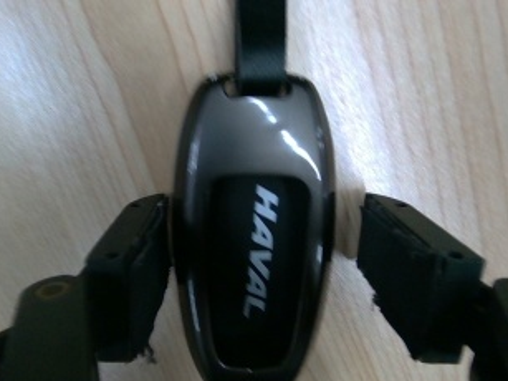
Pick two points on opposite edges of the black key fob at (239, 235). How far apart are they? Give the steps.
True size ≈ 3.8 cm
Opposite edges: (171, 235), (331, 235)
Apparent size = 331 − 171 = 160 px
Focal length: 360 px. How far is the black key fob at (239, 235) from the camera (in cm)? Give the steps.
Distance = focal length × true size ÷ apparent size = 360 × 3.8 ÷ 160 = 8.6 cm
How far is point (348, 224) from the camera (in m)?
0.108
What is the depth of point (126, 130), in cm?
10.1
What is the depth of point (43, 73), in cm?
9.7
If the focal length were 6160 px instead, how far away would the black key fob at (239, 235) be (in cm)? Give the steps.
Distance = focal length × true size ÷ apparent size = 6160 × 3.8 ÷ 160 = 146.3 cm
